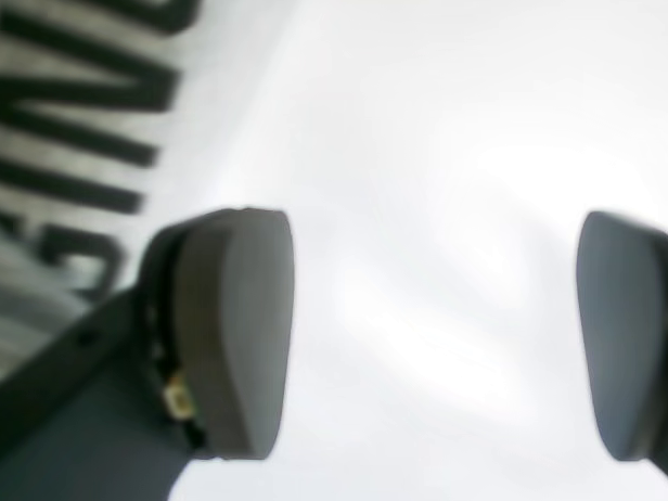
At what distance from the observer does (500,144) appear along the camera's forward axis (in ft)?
0.539

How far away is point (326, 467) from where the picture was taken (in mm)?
169

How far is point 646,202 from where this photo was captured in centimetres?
15.7

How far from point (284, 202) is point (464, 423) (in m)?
0.081

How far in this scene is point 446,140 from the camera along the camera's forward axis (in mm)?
167

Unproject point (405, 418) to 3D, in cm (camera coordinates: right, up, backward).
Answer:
(2.1, -4.8, -16.6)

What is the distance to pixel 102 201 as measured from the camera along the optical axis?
157 mm

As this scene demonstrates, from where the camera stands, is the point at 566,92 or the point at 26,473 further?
the point at 566,92

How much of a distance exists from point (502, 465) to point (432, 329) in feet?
0.144

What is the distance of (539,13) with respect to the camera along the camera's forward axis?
0.164 meters

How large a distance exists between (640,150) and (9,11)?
0.158 m

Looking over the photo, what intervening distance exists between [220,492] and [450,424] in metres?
0.068

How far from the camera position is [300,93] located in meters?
0.173

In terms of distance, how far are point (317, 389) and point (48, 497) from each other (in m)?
0.107

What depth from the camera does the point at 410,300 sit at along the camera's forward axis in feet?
0.547

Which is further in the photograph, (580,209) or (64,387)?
(580,209)

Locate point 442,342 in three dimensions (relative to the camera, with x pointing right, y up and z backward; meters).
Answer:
(0.031, -0.026, -0.165)

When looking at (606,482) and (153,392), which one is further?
(606,482)

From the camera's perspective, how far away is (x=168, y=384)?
85mm

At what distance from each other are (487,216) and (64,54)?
11.0cm

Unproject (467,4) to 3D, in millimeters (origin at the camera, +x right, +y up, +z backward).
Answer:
(38, 69, -168)
